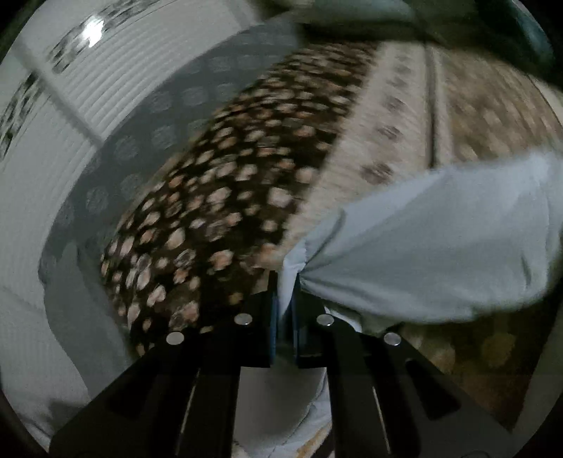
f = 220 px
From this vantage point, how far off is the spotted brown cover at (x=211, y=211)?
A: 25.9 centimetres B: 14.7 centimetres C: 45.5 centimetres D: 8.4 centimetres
C
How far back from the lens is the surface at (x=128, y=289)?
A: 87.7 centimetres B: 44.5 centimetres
B
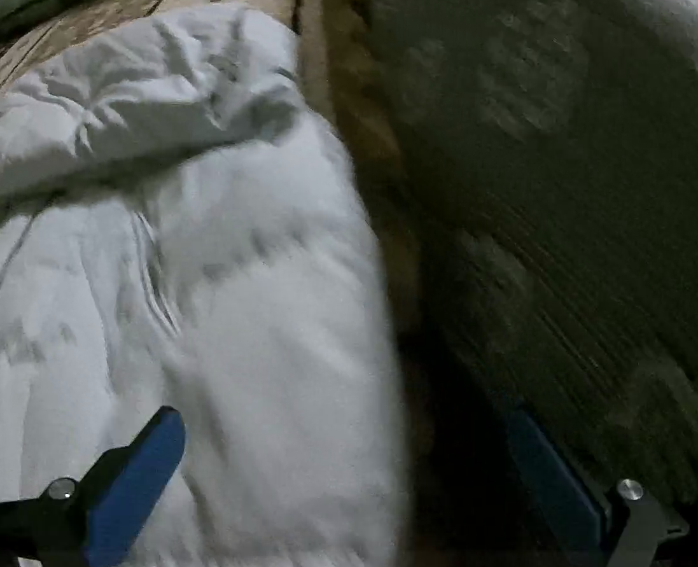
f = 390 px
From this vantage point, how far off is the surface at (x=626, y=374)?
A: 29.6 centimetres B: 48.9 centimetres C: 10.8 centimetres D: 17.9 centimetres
C
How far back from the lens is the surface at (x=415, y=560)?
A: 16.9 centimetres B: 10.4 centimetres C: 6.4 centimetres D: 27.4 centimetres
A
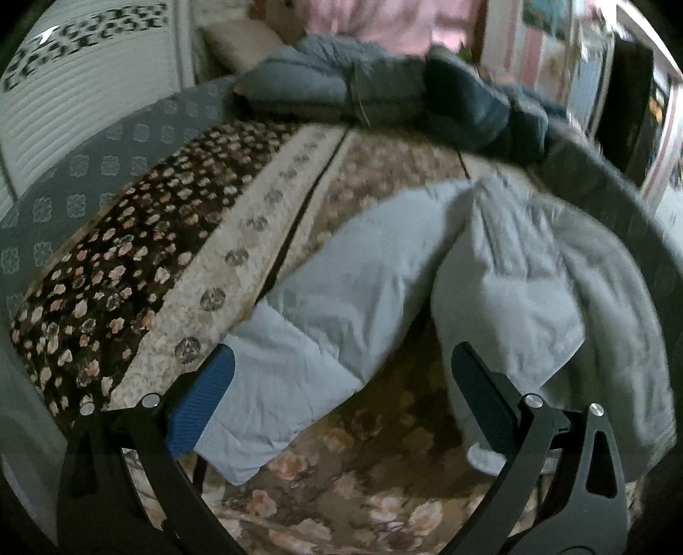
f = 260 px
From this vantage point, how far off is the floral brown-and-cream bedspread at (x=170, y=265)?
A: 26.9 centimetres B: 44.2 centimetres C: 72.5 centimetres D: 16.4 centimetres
B
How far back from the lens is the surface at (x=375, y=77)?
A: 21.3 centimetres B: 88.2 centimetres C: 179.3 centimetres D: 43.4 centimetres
B
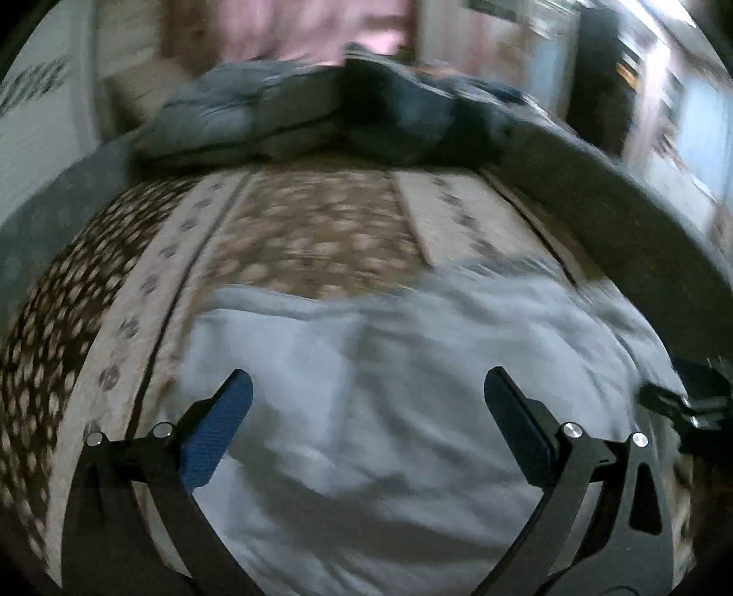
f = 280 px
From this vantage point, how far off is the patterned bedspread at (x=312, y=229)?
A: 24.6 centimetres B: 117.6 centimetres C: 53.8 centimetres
C
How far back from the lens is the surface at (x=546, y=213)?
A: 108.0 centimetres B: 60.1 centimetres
B
